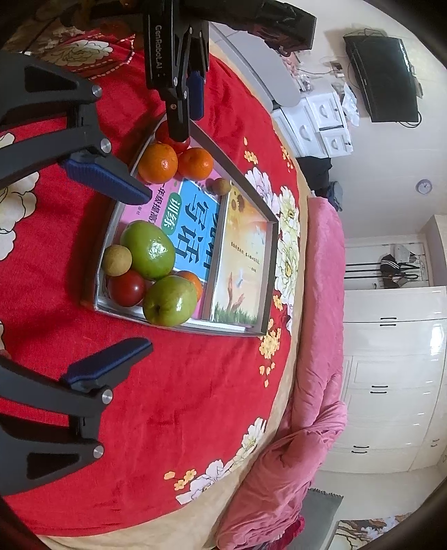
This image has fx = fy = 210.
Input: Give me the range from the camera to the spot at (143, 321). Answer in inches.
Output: 6.2 inches
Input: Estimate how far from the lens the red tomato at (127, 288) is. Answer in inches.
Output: 5.9 inches
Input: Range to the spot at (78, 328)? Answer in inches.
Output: 5.5 inches
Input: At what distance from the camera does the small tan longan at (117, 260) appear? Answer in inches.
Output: 5.5 inches
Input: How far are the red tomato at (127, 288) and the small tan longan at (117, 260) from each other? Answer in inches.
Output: 0.9 inches
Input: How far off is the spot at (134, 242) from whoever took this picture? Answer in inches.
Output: 6.1 inches
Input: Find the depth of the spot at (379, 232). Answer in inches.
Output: 94.1 inches
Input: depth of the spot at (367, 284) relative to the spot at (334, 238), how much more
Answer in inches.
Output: 68.6 inches
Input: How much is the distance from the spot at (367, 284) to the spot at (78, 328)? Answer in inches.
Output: 136.0 inches
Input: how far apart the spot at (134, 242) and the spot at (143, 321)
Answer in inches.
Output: 2.4 inches
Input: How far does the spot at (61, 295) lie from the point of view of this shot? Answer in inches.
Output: 5.3 inches
